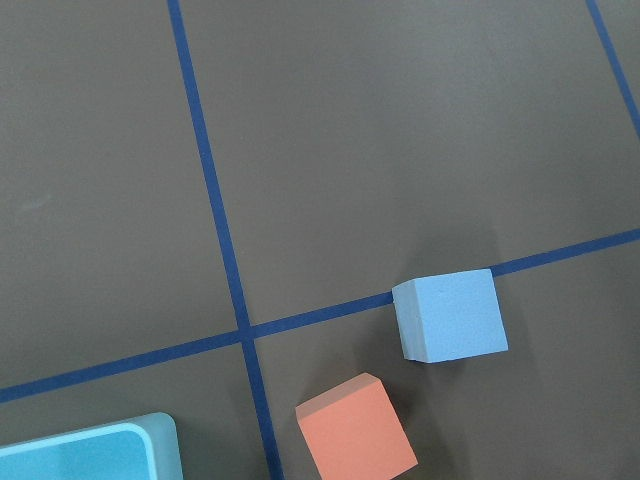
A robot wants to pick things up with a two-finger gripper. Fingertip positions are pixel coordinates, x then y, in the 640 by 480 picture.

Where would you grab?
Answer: [[430, 264], [460, 369]]

